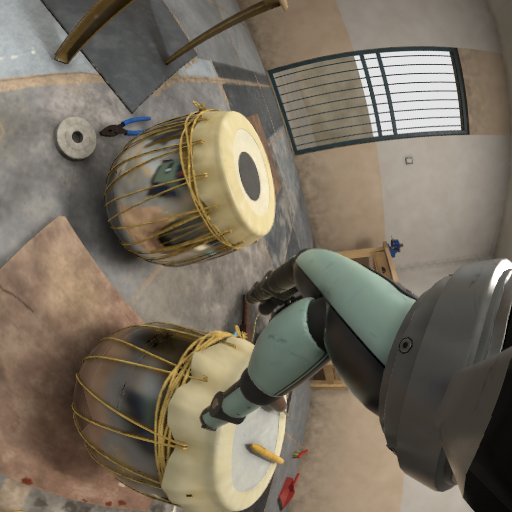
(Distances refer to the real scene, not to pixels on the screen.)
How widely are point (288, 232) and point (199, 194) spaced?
1.51 m

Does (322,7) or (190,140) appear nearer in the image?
(190,140)

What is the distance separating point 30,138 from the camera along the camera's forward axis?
0.25 m

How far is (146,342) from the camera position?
0.26 metres

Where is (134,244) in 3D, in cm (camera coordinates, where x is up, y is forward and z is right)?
(1.9, 37.3, -20.5)

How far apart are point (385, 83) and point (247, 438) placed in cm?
269.9

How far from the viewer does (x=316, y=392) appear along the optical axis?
2027mm

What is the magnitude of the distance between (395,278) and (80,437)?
2418 mm

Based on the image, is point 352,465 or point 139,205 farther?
point 352,465

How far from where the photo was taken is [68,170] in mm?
339

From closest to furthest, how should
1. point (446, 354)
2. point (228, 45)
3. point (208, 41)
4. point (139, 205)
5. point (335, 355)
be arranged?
point (446, 354) → point (335, 355) → point (139, 205) → point (208, 41) → point (228, 45)

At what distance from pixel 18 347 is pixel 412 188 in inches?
119.23

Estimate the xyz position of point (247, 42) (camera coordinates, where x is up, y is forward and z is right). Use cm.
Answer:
(183.6, 150.9, -7.3)

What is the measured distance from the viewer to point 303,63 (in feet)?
5.86

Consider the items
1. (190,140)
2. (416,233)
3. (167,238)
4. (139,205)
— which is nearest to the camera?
(190,140)

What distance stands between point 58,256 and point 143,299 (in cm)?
23.0

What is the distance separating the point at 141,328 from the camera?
0.998 ft

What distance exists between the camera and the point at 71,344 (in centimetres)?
29.9

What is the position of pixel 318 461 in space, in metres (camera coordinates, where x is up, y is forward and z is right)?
(-1.721, 1.464, 0.523)

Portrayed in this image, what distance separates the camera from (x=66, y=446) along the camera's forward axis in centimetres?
22.2

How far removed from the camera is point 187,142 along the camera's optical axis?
0.29 metres

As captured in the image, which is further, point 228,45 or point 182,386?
point 228,45

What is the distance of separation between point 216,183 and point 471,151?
298.0cm
